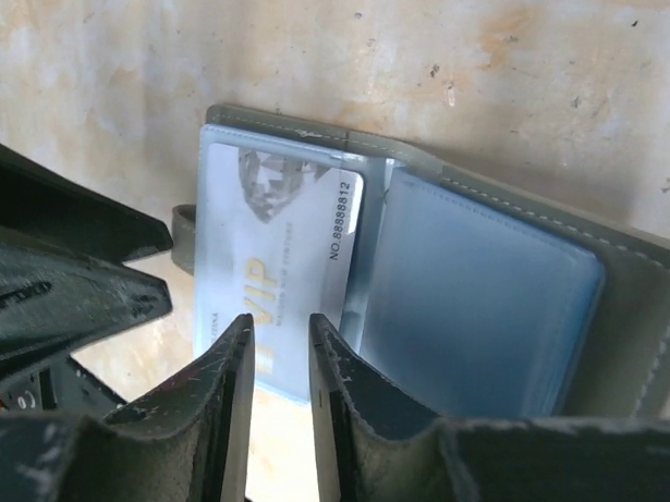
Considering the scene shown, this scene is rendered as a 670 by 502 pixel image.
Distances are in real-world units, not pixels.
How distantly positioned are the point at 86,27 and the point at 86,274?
134mm

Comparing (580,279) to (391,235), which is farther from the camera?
(391,235)

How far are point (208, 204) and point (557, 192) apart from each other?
10.5cm

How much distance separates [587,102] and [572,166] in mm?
14

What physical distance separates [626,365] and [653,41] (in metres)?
0.070

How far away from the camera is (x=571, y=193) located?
0.119m

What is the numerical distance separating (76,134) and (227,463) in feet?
0.653

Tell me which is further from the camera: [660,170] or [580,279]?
[660,170]

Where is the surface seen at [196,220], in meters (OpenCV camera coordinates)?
(-0.050, -0.011, 0.166)

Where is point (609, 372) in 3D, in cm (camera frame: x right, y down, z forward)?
(4.6, 2.1, 8.2)

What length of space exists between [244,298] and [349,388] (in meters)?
0.085

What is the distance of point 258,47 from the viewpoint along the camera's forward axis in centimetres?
15.6

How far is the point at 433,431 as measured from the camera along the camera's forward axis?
38 mm

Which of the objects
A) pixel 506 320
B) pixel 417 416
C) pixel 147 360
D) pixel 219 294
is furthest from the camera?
pixel 147 360

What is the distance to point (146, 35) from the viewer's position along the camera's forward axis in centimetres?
18.2

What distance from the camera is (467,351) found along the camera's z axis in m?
0.105

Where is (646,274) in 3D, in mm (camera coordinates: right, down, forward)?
(48, 4, 76)

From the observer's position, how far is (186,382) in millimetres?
88

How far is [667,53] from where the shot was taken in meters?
0.104

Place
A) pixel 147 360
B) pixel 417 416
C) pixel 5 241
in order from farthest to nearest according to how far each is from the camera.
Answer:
pixel 147 360 → pixel 5 241 → pixel 417 416

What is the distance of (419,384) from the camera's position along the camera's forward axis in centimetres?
12.1

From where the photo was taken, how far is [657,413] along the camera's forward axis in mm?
80

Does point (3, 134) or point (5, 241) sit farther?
point (3, 134)
